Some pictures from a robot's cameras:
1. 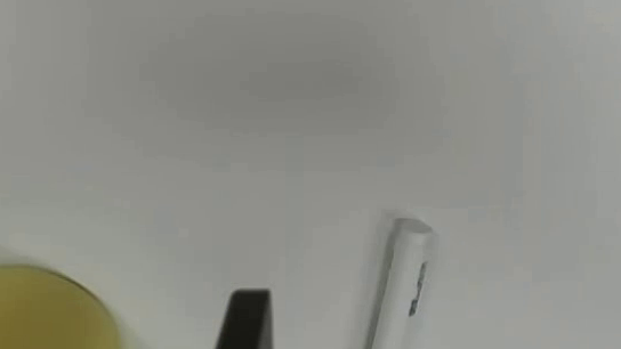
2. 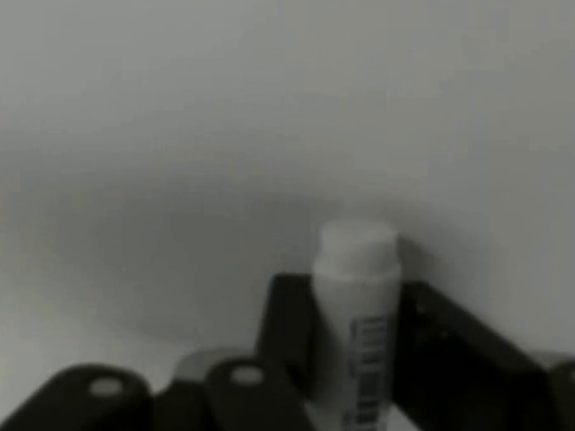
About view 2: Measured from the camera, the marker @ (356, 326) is one hundred fifty-seven millimetres away.
